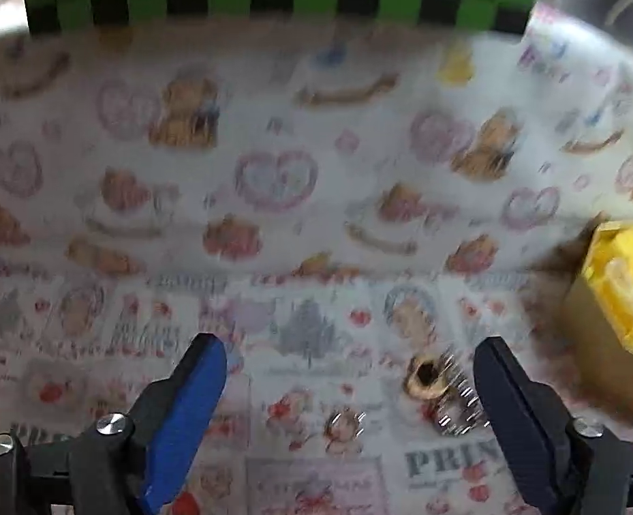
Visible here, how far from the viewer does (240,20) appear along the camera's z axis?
0.130 m

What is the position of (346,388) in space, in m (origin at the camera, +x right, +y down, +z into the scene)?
(0.013, 0.059, 0.181)

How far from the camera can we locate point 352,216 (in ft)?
0.664

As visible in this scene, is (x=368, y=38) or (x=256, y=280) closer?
(x=368, y=38)

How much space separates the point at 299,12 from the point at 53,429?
7.46 inches

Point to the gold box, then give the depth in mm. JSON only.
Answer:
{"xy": [628, 376], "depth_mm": 157}

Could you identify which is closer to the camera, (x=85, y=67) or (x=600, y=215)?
(x=85, y=67)

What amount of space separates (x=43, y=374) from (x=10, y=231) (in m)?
0.083

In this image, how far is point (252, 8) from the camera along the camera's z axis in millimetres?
110

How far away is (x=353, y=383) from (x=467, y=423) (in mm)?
55

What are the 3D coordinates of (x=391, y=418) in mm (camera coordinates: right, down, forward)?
(32, 71, 172)

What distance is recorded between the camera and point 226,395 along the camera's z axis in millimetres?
174

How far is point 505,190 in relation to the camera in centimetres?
19.1

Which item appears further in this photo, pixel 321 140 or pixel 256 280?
pixel 256 280

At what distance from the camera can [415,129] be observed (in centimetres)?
16.7

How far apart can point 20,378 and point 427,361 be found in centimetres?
20.1

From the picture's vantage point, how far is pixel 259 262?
0.722 ft

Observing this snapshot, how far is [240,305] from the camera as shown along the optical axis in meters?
0.209
